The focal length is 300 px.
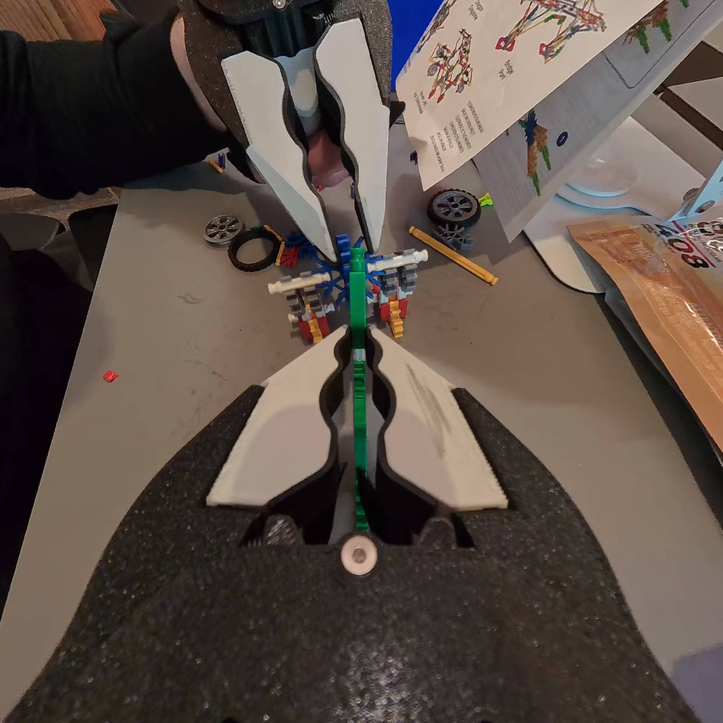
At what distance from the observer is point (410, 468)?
0.233 feet

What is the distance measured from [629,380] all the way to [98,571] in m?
0.261

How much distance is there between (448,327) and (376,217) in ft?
0.341

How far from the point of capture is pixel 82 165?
0.936ft

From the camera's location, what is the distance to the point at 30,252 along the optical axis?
356 millimetres

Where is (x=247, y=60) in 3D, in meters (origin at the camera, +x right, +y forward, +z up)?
(-0.052, 0.139, 0.138)

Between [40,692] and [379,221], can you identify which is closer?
[40,692]

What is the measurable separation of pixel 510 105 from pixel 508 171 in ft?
0.276

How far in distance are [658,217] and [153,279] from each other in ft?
1.385

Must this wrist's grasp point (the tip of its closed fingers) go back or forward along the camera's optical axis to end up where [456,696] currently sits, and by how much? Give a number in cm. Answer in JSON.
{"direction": "back", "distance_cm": 11.5}

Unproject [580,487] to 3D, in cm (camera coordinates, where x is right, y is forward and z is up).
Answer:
(12.3, 17.0, -7.1)

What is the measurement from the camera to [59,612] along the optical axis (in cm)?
16.2

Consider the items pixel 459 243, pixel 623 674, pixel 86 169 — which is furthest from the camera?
pixel 86 169

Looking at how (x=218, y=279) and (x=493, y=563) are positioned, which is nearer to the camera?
(x=493, y=563)

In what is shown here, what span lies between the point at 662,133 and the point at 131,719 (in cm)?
49.6

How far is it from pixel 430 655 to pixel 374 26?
0.217m

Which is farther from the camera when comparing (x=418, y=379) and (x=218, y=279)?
(x=218, y=279)

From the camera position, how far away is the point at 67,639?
45 mm

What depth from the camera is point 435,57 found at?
0.601ft

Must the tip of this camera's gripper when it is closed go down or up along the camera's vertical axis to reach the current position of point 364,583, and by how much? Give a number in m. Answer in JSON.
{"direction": "down", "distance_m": 0.050}

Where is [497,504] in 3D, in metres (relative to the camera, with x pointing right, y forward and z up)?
(0.029, 0.064, -0.030)

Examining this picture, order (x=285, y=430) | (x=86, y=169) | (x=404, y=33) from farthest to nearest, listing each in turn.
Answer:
(x=404, y=33) → (x=86, y=169) → (x=285, y=430)

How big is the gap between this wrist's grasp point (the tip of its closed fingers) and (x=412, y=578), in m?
0.115

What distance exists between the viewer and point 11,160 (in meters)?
0.271

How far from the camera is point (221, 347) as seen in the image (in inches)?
9.03

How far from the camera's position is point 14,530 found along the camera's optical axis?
0.796 feet

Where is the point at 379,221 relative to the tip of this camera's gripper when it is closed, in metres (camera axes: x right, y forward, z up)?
(0.008, -0.004, 0.054)
